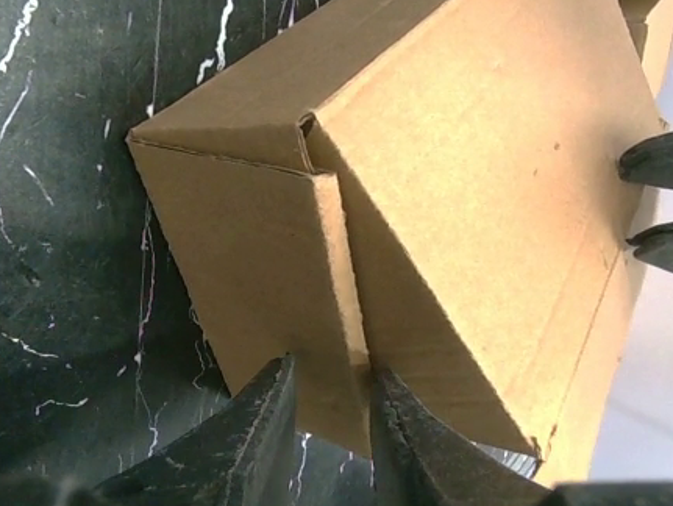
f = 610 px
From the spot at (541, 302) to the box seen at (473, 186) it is 3.5 cm.
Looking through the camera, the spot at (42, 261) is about 12.4 cm away.
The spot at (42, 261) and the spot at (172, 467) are 6.4 cm apart.
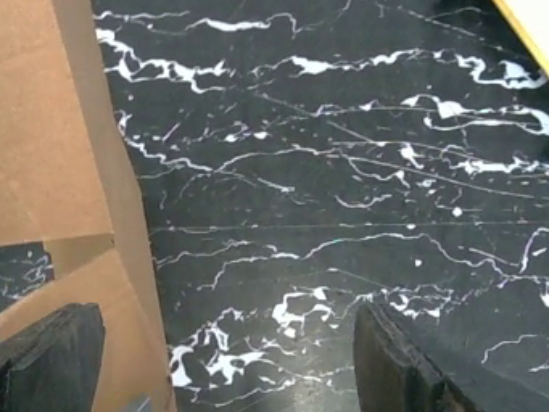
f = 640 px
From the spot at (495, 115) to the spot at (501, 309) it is 14.8 cm.
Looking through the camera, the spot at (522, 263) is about 45.5 cm away.
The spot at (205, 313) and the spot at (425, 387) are 35.2 cm apart.
